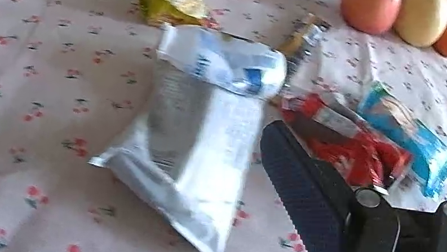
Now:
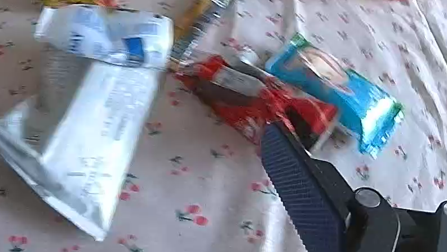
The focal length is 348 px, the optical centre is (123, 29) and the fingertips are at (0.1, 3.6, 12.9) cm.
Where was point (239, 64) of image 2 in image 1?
[335, 105]
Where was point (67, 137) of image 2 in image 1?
[198, 163]
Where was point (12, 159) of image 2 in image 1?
[143, 182]
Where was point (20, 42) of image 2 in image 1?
[120, 52]
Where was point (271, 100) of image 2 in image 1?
[367, 143]
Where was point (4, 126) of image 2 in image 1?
[136, 148]
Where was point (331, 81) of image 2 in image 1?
[408, 130]
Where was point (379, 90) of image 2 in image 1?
[440, 142]
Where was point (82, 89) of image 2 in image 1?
[207, 115]
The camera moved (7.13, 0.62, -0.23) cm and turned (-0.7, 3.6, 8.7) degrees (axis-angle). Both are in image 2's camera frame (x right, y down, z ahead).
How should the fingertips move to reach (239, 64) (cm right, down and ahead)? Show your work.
Same point in image 1: (335, 105)
Lens distortion: too large to triangulate
Depth by eye ~ 23.9 cm
Right of the camera ~ 8.3 cm
Down from the camera ~ 2.5 cm
From the fingertips = (right, down, depth) - fingertips = (8.3, 2.5, 23.9) - (0.1, 3.6, 12.9) = (8.2, -1.1, 11.0) cm
Is that point where the fingertips would close? no
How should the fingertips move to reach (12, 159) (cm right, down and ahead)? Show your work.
Same point in image 1: (143, 182)
Lens distortion: too large to triangulate
Depth by eye ~ 17.5 cm
Right of the camera ~ -6.1 cm
Down from the camera ~ 7.1 cm
From the fingertips = (right, down, depth) - fingertips = (-6.1, 7.1, 17.5) - (0.1, 3.6, 12.9) = (-6.2, 3.5, 4.6) cm
Is that point where the fingertips would close? no
